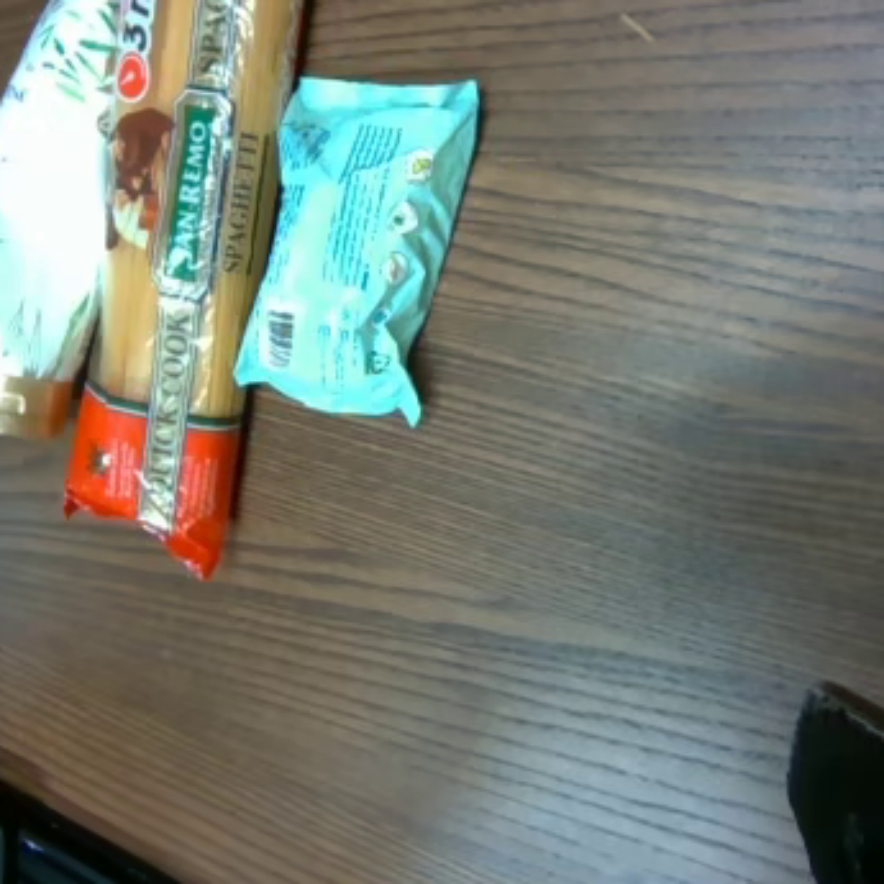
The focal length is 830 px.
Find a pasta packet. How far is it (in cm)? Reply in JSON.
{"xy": [206, 16], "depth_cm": 31.4}
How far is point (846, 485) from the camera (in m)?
0.267
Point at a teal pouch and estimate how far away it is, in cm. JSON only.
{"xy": [377, 142], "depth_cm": 30.0}
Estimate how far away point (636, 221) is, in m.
0.287
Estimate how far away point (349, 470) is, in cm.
35.1
